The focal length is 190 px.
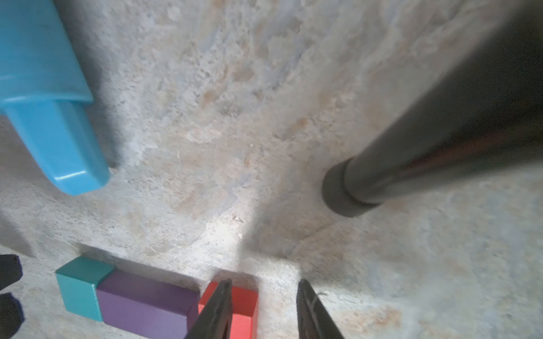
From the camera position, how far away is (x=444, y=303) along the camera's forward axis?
0.090 meters

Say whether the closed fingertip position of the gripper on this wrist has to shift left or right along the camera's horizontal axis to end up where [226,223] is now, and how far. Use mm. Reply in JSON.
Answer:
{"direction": "left", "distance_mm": 21}

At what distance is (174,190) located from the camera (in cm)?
10.1

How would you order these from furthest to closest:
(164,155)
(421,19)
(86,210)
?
(86,210)
(164,155)
(421,19)

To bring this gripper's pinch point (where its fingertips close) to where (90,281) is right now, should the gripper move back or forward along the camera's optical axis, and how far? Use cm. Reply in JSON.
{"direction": "forward", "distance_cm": 1.9}

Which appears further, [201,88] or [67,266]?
[67,266]

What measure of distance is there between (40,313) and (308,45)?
285mm

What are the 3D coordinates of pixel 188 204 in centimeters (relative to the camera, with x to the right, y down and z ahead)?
(-4.0, 1.3, 10.2)

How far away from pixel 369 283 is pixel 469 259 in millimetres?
42

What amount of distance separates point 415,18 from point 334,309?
125 millimetres

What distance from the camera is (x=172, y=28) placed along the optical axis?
3.10 inches

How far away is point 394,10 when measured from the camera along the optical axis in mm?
65

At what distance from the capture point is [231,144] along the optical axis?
8.8 centimetres

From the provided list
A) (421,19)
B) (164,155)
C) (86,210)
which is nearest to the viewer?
(421,19)

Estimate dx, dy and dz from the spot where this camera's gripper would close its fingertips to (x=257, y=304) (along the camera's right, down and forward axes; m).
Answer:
(-0.004, 0.017, 0.014)

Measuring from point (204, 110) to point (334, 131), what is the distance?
0.189ft

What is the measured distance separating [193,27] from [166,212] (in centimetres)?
8.4

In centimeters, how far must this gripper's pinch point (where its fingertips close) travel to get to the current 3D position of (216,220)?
4.0

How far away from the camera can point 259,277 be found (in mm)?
108

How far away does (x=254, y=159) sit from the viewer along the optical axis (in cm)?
8.8

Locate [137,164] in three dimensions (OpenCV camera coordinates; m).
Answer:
(-0.066, -0.006, 0.099)

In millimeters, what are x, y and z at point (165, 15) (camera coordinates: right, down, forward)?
(-41, -62, 78)

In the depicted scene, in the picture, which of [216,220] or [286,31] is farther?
[216,220]

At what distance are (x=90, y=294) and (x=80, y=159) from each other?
0.280 ft

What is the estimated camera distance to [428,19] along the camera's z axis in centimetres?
6.4

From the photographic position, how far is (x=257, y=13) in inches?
2.85

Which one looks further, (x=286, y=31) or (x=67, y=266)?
(x=67, y=266)
